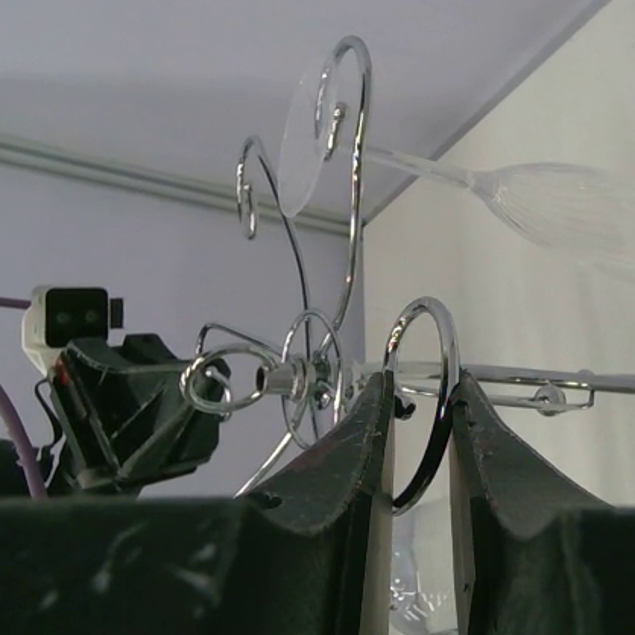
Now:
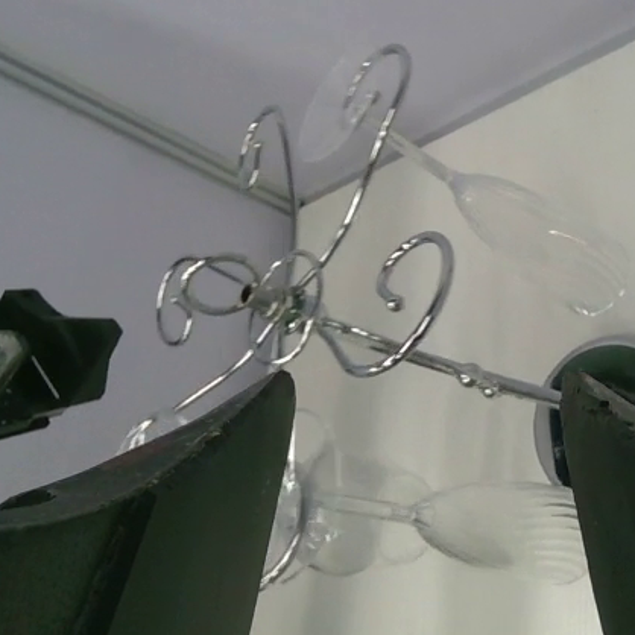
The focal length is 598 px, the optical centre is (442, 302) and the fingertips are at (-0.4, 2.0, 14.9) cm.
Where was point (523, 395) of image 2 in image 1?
[624, 391]
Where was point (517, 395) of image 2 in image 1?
[618, 392]
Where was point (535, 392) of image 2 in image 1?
[634, 386]
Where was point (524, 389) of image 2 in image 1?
[622, 385]
